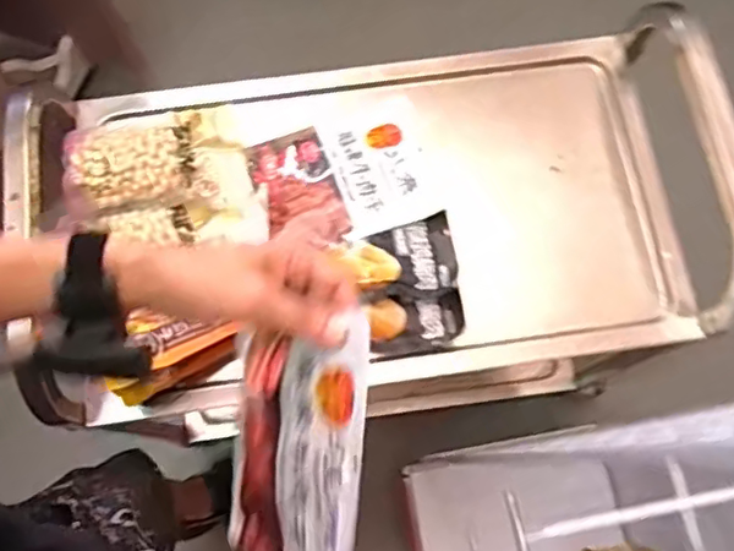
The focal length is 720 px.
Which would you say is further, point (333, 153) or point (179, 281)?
point (333, 153)

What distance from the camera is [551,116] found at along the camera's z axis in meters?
0.894

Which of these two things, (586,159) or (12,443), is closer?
(586,159)

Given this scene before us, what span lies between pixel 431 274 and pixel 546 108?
10.83 inches

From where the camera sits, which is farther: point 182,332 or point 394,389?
point 394,389

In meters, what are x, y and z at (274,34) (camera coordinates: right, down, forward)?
(-0.254, -0.663, 1.962)

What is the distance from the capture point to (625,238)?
859 millimetres

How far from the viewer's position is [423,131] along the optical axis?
86.4 cm

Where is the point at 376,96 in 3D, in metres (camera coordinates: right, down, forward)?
(0.011, -0.223, 0.889)

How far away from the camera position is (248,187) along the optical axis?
855 mm

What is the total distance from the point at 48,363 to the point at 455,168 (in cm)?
53.4

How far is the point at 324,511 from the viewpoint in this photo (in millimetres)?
435

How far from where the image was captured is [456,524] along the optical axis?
1.203 meters

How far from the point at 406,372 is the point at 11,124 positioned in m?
0.511

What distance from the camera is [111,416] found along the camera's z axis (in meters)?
0.804

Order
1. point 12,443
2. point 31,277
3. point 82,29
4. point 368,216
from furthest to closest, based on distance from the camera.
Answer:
point 82,29, point 12,443, point 368,216, point 31,277

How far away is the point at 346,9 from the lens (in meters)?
1.980

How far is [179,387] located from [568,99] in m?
0.581

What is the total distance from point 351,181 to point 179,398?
0.313m

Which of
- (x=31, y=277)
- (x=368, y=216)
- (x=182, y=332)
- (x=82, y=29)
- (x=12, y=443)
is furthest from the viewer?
(x=82, y=29)

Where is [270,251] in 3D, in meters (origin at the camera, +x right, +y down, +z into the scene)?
(-0.058, -0.015, 0.435)

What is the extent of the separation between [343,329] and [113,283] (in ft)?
0.461

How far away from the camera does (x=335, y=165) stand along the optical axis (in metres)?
0.856
